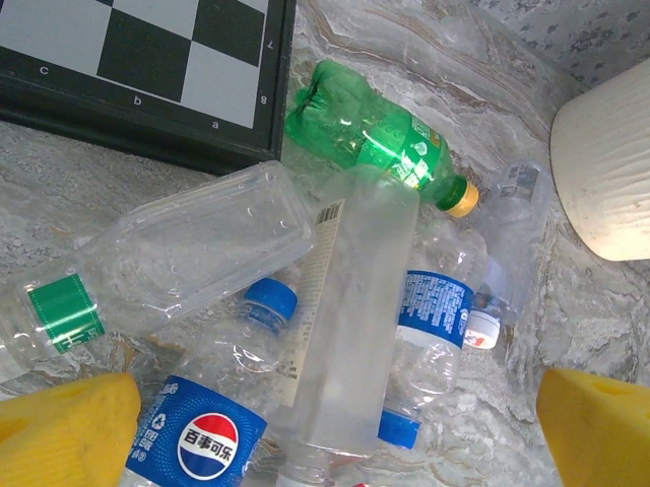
**Question:** move needed by the fingertips to reach the green bottle seen at (346,124), gripper frame
Use metres. Roughly is fine. Just the number. Count right and up and forward as positive.
**Answer:** [0.01, 0.03, 0.20]

**Question:** Which way is the Pepsi bottle seen at (201,428), left or right of the gripper jaws?
**Answer:** left

**Question:** Is the green label seen at (66,311) positioned to the left or right of the gripper in this frame?
**Answer:** left

**Question:** Report the horizontal and vertical correction that brings the gripper in line with the tall frosted bottle seen at (323,425). Use metres. Roughly is fine. Just the number. Positive means right and up.
**Answer:** [-0.01, -0.10]

**Question:** How far ahead of the fingertips, along the approach axis, is the green label seen at (66,311)? Use metres. Roughly is fine. Just the number.
**Answer:** 0.06

